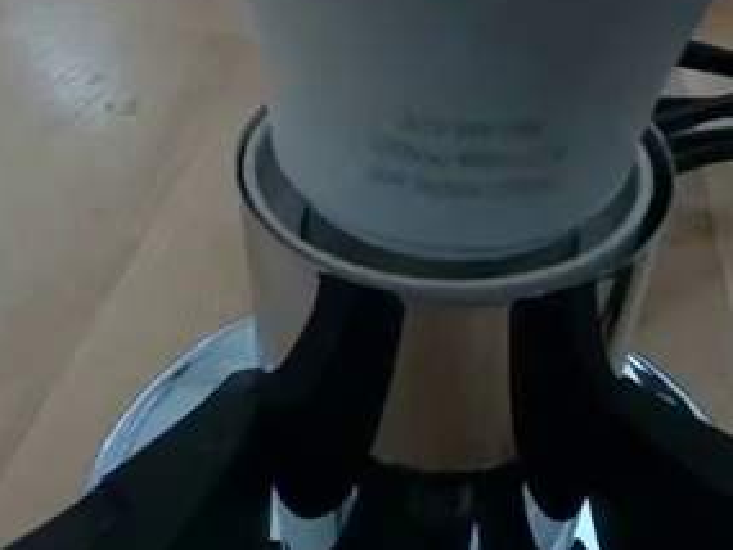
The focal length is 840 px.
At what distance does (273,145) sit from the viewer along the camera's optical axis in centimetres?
7.6

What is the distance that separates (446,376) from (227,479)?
0.02m

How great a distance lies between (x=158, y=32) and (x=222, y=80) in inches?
1.79

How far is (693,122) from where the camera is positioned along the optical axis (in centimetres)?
19.5

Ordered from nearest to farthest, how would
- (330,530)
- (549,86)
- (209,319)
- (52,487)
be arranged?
(549,86) → (330,530) → (52,487) → (209,319)

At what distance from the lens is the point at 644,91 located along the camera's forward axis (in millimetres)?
65

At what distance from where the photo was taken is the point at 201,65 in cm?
26.4

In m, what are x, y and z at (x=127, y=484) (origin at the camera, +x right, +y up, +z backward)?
(-0.021, -0.018, -0.073)

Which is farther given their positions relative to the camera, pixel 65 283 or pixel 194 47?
pixel 194 47

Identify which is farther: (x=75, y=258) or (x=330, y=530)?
(x=75, y=258)

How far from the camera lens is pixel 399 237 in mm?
71

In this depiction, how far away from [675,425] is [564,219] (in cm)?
3.2

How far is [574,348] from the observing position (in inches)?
3.07

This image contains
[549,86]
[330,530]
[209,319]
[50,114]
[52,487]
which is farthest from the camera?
[50,114]

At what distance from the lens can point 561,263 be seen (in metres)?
0.07

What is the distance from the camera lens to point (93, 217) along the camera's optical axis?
8.11 inches

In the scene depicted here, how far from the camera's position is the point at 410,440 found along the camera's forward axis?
0.271 feet

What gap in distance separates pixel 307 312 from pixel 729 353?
0.12 m

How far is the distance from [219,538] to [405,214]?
3.5 cm

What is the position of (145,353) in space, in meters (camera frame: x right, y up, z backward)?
(-0.046, -0.016, -0.170)

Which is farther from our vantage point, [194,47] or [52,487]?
[194,47]

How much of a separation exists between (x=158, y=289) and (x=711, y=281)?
12.3 cm

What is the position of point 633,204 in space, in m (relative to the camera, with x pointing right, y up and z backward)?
(0.024, 0.006, -0.076)
